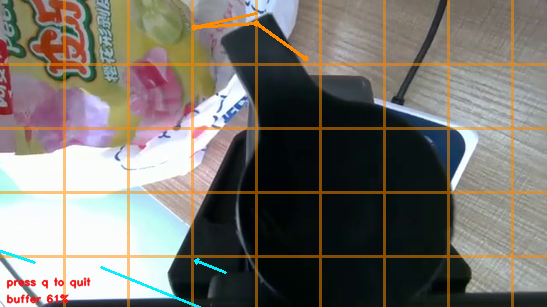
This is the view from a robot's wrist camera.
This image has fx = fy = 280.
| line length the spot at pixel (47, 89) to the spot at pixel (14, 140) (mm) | 51 |
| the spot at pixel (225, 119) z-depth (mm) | 242 |
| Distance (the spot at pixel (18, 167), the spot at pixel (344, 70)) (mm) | 238 |
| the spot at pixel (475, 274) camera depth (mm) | 182 |
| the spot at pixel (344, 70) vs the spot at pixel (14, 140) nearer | spot at pixel (14, 140) |
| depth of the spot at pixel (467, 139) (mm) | 145 |
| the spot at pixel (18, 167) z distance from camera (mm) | 179 |
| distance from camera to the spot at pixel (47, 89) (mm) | 167 |
